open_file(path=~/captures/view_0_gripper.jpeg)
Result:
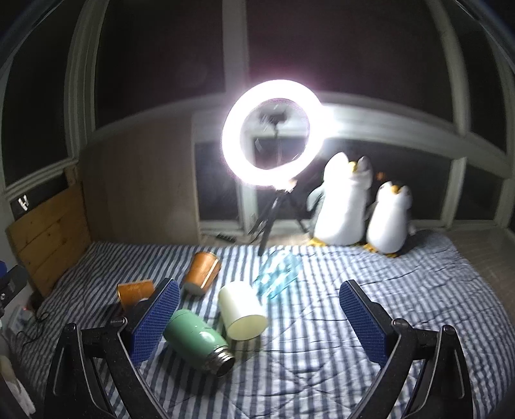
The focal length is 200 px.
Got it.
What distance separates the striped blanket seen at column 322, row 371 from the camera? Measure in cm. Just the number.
24.8
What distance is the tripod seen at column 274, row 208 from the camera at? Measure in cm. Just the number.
56.4
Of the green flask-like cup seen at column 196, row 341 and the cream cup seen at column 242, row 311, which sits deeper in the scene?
cream cup
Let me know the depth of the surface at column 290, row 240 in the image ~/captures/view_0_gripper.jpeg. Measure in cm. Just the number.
63.3
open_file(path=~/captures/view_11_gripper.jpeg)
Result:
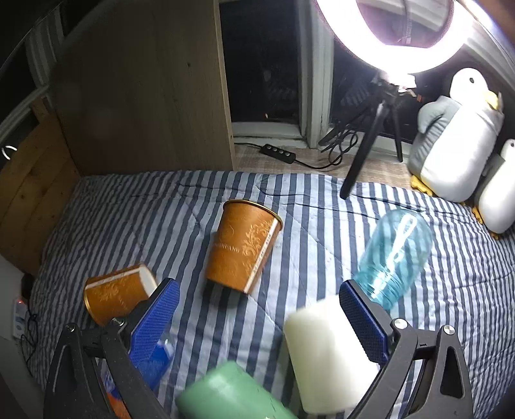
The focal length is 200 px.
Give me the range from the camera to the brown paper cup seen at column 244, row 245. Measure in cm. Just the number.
19.2
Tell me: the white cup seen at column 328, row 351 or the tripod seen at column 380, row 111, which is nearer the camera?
white cup
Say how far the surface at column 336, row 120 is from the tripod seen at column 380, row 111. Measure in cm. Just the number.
13.4
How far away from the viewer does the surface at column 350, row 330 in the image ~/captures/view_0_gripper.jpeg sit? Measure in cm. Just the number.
31.2
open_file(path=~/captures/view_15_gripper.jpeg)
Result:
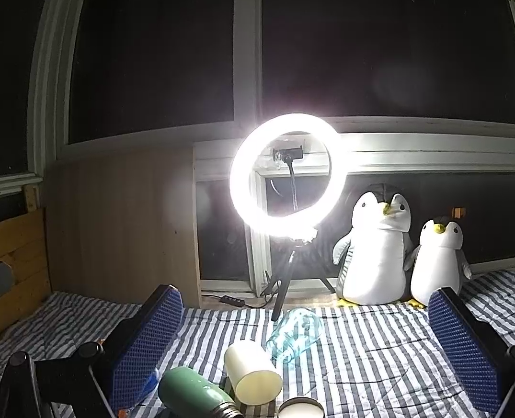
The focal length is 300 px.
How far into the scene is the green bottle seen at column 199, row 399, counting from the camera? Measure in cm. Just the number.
33.1
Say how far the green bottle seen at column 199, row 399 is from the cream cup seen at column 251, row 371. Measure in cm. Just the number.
8.9
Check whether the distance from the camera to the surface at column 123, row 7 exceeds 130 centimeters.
No
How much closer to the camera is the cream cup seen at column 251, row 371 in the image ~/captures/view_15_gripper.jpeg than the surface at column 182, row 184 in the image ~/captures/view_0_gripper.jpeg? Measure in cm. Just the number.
17.3
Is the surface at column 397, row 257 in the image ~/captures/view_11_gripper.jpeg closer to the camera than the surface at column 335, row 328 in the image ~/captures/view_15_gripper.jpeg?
Yes
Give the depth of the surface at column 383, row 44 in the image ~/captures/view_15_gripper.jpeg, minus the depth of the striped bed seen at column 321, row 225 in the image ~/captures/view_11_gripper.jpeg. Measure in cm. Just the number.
40.4
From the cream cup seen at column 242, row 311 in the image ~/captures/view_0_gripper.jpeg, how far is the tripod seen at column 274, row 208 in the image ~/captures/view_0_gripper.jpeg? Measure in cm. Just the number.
32.8
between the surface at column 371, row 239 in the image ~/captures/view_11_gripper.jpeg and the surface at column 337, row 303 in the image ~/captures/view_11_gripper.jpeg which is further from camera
surface at column 371, row 239 in the image ~/captures/view_11_gripper.jpeg
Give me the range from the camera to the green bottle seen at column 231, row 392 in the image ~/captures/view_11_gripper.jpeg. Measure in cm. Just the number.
11.2
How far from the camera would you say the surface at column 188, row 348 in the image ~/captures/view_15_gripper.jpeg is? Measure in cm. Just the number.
54.8
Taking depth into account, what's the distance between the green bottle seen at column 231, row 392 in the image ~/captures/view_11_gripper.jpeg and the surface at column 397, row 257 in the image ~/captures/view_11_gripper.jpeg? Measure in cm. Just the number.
19.2
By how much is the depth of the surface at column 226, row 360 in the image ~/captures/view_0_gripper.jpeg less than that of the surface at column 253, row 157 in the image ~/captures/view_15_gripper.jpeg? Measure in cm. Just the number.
31.8
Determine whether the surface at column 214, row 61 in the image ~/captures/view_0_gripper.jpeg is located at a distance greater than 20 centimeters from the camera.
Yes
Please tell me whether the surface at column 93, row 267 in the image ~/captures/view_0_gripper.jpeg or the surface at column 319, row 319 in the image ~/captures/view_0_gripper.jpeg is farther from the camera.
surface at column 93, row 267 in the image ~/captures/view_0_gripper.jpeg
